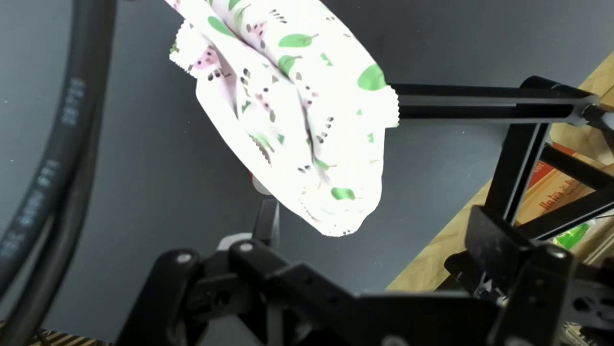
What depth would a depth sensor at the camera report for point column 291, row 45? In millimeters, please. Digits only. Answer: 187
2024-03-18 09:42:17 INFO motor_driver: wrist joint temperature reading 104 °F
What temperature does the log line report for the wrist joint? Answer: The log line reports a wrist joint temperature of 104 °F.
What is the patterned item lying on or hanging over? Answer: The patterned item is over a dark grey surface.
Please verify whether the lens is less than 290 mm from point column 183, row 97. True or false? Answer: False
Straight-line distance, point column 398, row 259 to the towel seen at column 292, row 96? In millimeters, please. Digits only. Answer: 530
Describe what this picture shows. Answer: A white cloth with green and pink prints is seen over a dark grey surface, with black cables on the left and black robot or gripper parts along the bottom and right.
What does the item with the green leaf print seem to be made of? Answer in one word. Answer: Fabric
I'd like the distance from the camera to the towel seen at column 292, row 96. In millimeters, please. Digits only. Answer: 174
